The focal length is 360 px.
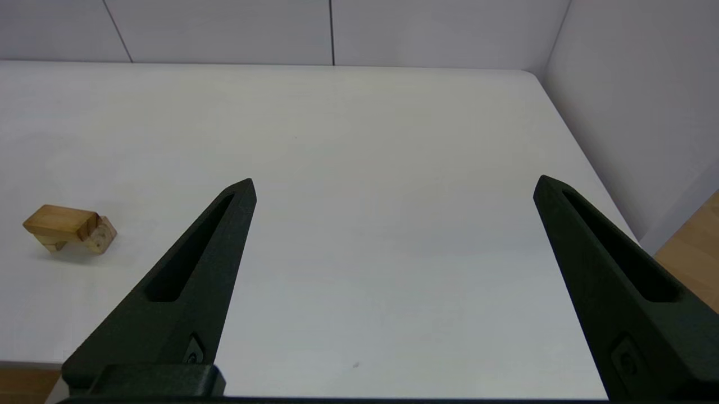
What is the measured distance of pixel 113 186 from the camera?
1.534ft

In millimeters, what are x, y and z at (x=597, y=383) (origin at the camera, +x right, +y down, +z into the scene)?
(191, 144, 289)

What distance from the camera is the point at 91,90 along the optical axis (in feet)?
2.197

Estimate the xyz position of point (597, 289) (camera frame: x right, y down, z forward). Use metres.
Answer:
(0.058, 0.021, 0.089)

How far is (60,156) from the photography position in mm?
517

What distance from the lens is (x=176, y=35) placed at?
673 mm

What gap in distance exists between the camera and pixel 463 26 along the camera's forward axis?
25.29 inches

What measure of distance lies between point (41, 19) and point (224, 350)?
29.66 inches

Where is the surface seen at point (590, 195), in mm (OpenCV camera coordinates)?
(288, -11, 453)

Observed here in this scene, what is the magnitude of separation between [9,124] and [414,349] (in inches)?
28.18

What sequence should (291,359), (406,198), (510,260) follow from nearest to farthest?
(291,359), (510,260), (406,198)

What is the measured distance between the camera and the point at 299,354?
0.308 m

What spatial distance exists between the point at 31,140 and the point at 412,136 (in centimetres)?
57.7

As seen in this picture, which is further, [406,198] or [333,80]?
[333,80]

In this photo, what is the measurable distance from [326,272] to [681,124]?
1.308 ft

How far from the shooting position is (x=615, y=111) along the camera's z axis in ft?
1.574

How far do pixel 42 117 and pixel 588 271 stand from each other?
78.8 centimetres

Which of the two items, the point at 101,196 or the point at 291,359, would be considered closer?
the point at 291,359

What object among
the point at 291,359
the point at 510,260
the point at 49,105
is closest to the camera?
the point at 291,359

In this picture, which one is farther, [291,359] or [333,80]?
[333,80]

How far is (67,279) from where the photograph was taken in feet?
1.193

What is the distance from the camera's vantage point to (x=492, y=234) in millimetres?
406

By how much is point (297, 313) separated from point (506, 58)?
610 millimetres
